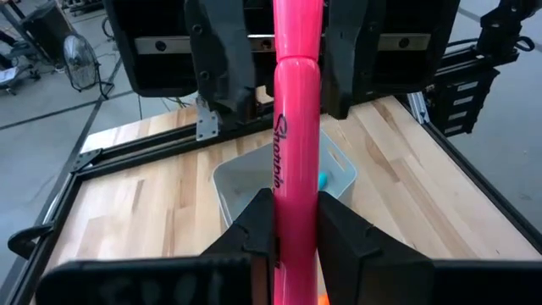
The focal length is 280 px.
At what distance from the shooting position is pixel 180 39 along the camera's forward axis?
0.491ft

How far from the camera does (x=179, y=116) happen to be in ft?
2.287

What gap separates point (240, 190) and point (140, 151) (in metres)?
0.297

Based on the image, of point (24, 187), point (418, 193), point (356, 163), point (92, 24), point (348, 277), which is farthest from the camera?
point (92, 24)

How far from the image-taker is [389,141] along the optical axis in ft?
1.684

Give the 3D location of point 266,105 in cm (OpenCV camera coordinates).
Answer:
(-1.6, -11.5, 63.9)

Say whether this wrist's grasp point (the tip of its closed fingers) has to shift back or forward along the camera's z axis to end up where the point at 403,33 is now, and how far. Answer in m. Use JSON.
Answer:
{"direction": "forward", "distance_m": 0.044}

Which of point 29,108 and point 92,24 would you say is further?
point 92,24

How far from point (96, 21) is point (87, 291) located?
5.100m

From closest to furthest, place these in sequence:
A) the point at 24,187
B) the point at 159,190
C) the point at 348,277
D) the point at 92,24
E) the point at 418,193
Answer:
the point at 348,277 < the point at 418,193 < the point at 159,190 < the point at 24,187 < the point at 92,24

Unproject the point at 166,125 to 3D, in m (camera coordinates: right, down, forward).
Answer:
(-0.265, -0.072, 0.678)

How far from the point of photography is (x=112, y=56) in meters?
3.307

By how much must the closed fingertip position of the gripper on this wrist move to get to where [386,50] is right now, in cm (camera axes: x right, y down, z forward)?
(5.5, -7.9, 4.8)

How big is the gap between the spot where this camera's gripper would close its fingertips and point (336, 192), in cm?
36.3

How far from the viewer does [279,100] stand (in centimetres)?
9.1

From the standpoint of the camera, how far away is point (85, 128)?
2429mm

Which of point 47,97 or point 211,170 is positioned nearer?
point 211,170

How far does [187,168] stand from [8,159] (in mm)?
2743

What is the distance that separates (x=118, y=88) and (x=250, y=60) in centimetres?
322.5

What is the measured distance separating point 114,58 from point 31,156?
152.7cm

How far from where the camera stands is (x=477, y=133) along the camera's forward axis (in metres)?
1.486

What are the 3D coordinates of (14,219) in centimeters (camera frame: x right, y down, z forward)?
(-172.5, 42.7, 181.2)

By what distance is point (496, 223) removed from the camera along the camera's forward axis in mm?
371

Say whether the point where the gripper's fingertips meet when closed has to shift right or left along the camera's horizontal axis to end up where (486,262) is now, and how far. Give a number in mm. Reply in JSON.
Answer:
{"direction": "right", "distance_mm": 19}

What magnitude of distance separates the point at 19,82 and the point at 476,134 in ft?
15.809

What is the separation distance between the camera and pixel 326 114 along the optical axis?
1.969 feet

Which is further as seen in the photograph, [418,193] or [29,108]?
[29,108]
